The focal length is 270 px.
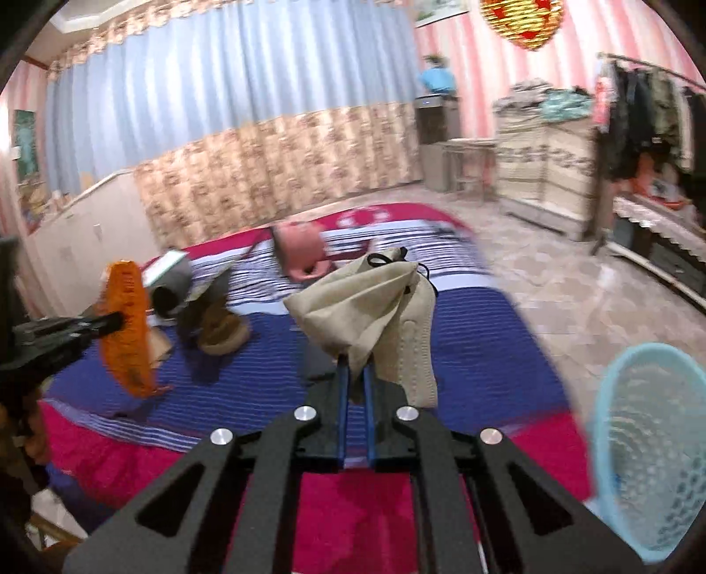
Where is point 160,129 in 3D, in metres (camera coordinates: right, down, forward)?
(-1.639, -1.362, 1.561)

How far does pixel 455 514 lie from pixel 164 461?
0.242m

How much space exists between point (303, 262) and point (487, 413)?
0.287 meters

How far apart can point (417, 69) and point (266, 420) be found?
11.021ft

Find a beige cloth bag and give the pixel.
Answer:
[366,305]

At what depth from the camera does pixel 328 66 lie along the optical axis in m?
1.934

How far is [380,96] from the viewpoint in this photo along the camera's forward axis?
2263 mm

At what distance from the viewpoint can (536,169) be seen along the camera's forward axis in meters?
1.413

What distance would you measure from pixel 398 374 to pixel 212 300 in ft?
0.703

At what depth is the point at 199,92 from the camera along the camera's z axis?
61.87 inches

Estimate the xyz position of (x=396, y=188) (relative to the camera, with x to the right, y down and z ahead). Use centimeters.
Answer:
(46.2, -111.5, 283.8)

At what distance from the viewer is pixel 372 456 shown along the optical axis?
2.45 inches

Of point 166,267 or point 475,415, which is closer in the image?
point 475,415

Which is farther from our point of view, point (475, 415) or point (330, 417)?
point (475, 415)

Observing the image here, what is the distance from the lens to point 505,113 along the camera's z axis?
1412 mm

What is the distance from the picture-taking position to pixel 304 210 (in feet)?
8.415

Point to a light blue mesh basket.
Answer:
[649,446]

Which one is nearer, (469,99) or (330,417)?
(330,417)

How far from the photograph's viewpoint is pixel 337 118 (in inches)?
88.65
